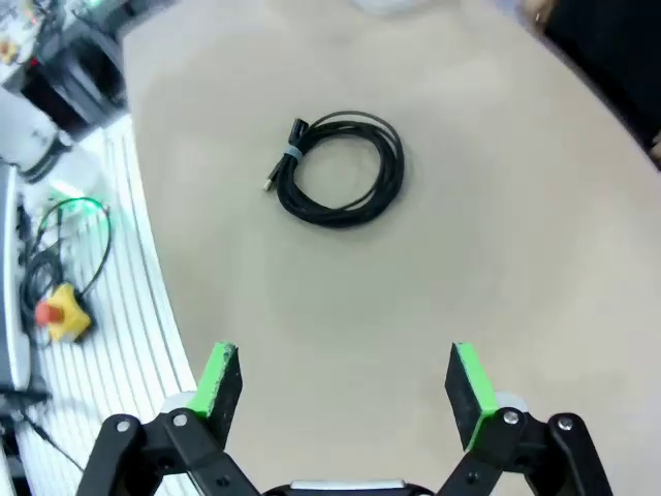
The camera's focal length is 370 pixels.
Find the depth of the spot at pixel 526,117. Give it in metres.

0.390 m

Measure the spot at pixel 526,117 to the coil near 338,168, straight line. Give it in metres.

0.240 m

Could you figure out which of the coil near 338,168 and the spot at pixel 600,372 is farther away?

the coil near 338,168

Is the spot at pixel 333,457 in front of the spot at pixel 301,87, as seen from the camera? Write 1 for yes and 0 for no.

1

whats closer to the camera the spot at pixel 462,20 or the spot at pixel 136,313

the spot at pixel 462,20

distance from camera to the spot at pixel 420,174 (metres)?

0.385 m

